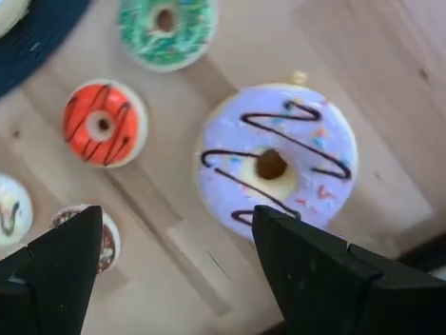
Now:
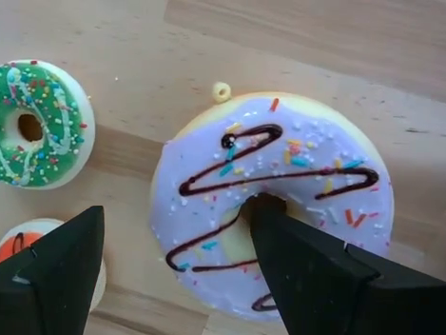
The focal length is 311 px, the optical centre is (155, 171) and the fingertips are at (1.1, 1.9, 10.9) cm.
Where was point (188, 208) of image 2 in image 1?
[239, 130]
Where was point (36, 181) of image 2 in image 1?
[149, 57]
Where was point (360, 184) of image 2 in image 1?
[339, 174]
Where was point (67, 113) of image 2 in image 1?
[202, 27]
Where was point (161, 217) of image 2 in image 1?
[218, 126]
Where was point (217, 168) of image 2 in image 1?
[273, 117]
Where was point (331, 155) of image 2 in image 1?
[336, 149]
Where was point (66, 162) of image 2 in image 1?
[177, 57]
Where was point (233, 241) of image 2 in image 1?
[249, 167]
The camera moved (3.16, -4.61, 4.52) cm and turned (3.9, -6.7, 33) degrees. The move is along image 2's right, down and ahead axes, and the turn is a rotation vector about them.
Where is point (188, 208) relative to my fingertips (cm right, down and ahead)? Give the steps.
Match in image 1: (239, 130)
Lens distortion: small
Without the rotation = (239, 130) rotated by (-3.9, 6.7, -33) degrees = (245, 99)
Shift in y = 99 - 208 = -109 px
Pixels from centre = 99 - 171 = -72 px
Depth = (focal length × move down - pixels from centre × move ahead) / shift = (311 × (-4.61) - (-72) × 4.52) / (-109) = (-1433.71 - (-325.44)) / (-109) = -1108.27 / (-109) = 10.2 cm
Right of the camera = (x - centre x) × depth / focal length = (188 - 155) × 10.2 / 311 = 1.1 cm
Down from the camera = (y - centre y) × depth / focal length = (208 - 171) × 10.2 / 311 = 1.2 cm
From the fingertips = (right, down, depth) - fingertips = (1.1, 1.2, 10.2) - (1.1, 1.9, 10.9) = (0.0, -0.7, -0.7) cm
Between the fingers? yes
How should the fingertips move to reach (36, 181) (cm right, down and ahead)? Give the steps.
Match in image 1: (149, 57)
Lens distortion: small
Without the rotation = (149, 57) rotated by (-3.9, 6.7, -33) degrees = (129, 91)
Shift in x = 129 - 36 = 93 px
Pixels from centre = 129 - 155 = -26 px
Depth = (focal length × move right - pixels from centre × move ahead) / shift = (311 × 3.16 - (-26) × 4.52) / 93 = (982.76 - (-117.52)) / 93 = 1100.28 / 93 = 11.8 cm
Right of the camera = (x - centre x) × depth / focal length = (36 - 155) × 11.8 / 311 = -4.5 cm
Down from the camera = (y - centre y) × depth / focal length = (181 - 171) × 11.8 / 311 = 0.4 cm
From the fingertips = (right, down, depth) - fingertips = (-4.5, 0.4, 11.8) - (1.1, 1.9, 10.9) = (-5.6, -1.5, 0.9) cm
Between the fingers? no
